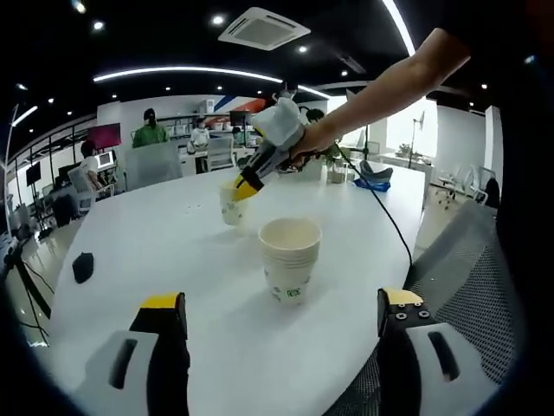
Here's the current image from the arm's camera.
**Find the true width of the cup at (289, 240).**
approximately 0.058 m

